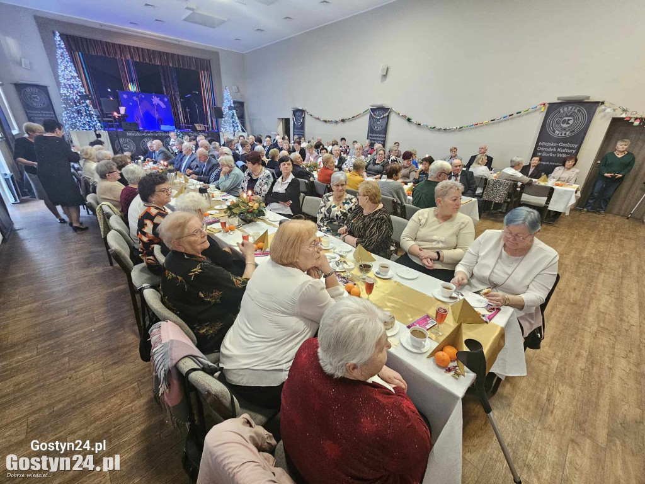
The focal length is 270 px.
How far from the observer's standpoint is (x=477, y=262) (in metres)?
2.01

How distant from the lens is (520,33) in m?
6.04

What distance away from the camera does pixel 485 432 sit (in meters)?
1.73

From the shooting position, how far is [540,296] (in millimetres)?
1720

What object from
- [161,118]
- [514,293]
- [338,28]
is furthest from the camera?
[161,118]

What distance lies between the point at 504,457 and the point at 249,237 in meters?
2.39

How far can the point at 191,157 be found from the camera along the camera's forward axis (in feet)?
20.4

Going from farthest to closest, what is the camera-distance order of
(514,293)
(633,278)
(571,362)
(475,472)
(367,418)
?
(633,278)
(571,362)
(514,293)
(475,472)
(367,418)

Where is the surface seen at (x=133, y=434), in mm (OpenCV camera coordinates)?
(-1207, 1227, 1691)

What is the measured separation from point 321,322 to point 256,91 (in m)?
15.4

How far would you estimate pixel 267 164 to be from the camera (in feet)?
20.2

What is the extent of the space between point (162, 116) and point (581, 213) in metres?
15.2

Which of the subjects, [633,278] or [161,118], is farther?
[161,118]

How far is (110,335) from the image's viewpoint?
95.8 inches

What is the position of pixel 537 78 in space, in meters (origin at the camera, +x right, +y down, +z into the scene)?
(4.91, -3.73, 6.05)

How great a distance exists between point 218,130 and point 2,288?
40.4 feet

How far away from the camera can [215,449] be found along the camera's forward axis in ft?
2.38

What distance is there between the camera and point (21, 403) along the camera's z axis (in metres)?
1.84

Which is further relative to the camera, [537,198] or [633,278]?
[537,198]

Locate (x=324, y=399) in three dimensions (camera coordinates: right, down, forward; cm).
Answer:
(0, 49, 82)

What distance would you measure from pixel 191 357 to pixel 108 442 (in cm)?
120

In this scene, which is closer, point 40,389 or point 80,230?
point 40,389

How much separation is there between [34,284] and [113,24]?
11.9m
